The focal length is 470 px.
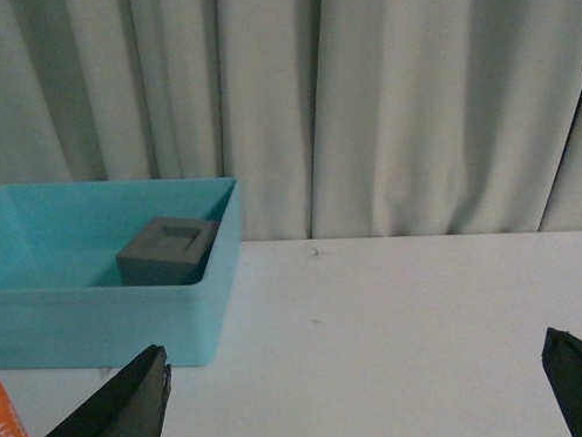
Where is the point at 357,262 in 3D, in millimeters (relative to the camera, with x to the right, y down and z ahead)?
(87, 58, 610)

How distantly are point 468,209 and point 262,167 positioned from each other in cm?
29.3

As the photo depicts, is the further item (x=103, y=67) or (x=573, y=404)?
(x=103, y=67)

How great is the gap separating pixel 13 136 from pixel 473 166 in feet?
1.937

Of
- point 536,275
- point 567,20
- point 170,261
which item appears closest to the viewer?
point 170,261

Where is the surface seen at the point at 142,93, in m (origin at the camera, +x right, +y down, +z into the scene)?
(-0.178, -0.150, 0.573)

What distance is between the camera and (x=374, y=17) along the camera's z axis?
50.5 cm

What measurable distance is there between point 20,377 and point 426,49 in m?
0.554

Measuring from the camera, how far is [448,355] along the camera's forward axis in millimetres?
457

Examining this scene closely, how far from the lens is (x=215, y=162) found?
2.007 feet

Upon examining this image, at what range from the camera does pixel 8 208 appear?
2.039 ft

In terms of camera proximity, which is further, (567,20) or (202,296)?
(567,20)

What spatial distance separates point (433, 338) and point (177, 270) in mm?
273

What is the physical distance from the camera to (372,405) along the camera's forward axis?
0.406 m

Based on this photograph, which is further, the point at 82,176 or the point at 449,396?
the point at 82,176

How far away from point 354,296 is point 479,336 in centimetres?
14.3

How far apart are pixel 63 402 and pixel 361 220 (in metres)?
0.418

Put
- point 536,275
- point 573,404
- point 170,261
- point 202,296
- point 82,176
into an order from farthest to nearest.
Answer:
point 82,176, point 536,275, point 170,261, point 202,296, point 573,404

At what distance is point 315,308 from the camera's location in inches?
20.84

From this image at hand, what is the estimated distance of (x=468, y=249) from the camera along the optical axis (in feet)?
2.056

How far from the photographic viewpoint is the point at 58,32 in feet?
1.793

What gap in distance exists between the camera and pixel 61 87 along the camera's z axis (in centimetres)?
57.8

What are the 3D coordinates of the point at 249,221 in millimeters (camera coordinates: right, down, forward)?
(-57, 5, 648)
